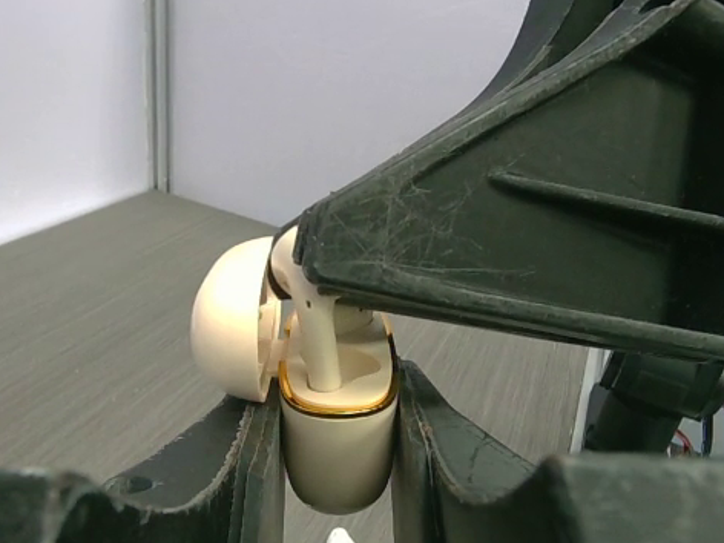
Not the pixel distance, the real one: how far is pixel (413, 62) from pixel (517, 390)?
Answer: 43.4 centimetres
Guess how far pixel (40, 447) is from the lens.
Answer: 45.6 centimetres
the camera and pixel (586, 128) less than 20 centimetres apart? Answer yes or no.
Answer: yes
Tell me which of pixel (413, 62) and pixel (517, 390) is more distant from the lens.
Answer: pixel (413, 62)
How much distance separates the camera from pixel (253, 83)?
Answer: 89.0 centimetres
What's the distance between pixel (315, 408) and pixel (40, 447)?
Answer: 44.2 centimetres
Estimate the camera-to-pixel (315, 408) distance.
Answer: 10.3 centimetres
